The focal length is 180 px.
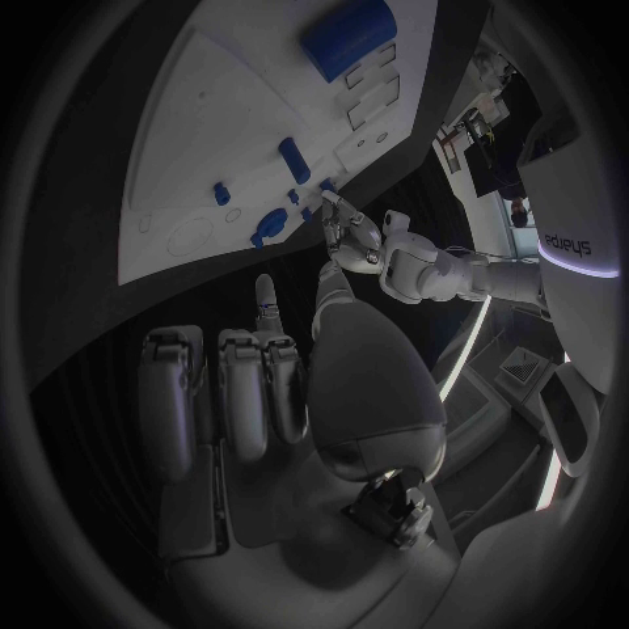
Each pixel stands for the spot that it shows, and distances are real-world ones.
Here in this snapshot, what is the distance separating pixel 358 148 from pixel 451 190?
189.3cm

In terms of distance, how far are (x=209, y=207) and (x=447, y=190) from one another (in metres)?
2.079

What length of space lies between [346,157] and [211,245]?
0.244 metres

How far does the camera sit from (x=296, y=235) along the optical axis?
517 millimetres

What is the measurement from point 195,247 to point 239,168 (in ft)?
0.417

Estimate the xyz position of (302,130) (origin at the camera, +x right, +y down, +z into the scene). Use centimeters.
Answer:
(-0.8, -14.4, 13.7)

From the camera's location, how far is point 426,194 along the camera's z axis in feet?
4.199

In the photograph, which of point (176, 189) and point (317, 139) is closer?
point (176, 189)

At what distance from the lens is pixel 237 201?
0.178 m

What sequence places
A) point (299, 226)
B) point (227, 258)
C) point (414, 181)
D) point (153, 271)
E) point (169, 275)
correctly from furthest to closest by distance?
point (414, 181) → point (299, 226) → point (227, 258) → point (169, 275) → point (153, 271)

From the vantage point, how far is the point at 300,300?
85.0cm

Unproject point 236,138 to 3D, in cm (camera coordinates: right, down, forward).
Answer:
(-5.7, -10.8, 10.3)

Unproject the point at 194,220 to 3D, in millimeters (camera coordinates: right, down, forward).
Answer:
(-133, -86, 167)

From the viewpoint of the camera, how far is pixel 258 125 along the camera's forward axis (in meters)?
0.105

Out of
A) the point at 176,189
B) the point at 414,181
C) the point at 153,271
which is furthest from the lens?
the point at 414,181

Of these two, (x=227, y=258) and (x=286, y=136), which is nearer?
(x=286, y=136)

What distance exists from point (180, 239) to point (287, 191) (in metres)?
0.169

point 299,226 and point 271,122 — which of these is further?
point 299,226

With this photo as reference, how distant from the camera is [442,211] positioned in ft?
4.292

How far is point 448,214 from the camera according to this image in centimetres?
131.7

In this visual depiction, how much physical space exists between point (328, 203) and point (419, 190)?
1548 millimetres

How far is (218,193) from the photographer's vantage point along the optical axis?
13.2 centimetres

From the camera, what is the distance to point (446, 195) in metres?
1.298
